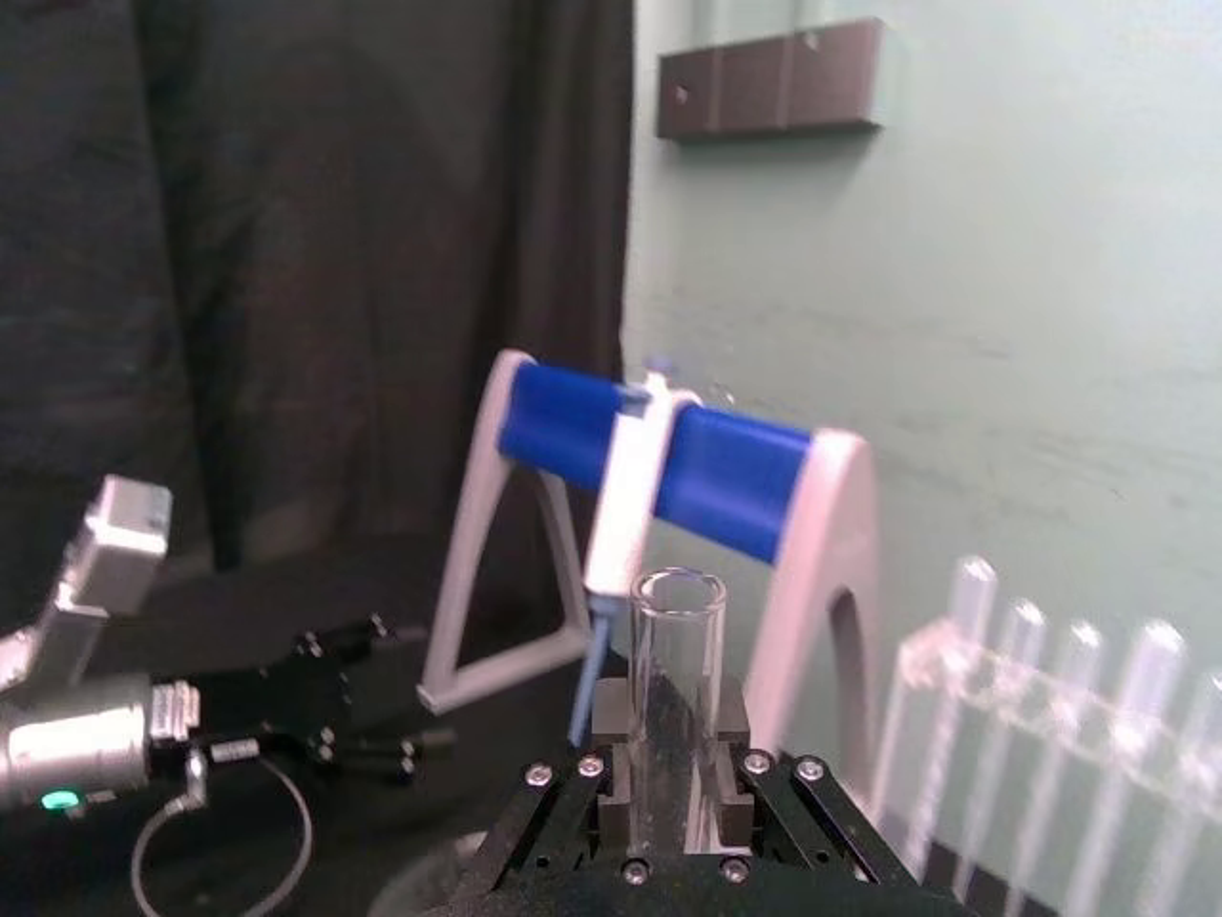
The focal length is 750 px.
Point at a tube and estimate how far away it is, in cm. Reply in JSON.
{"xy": [684, 696], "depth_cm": 13.9}
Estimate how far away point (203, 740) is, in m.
0.375
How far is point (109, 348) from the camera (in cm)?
66.7
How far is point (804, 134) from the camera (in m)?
0.762
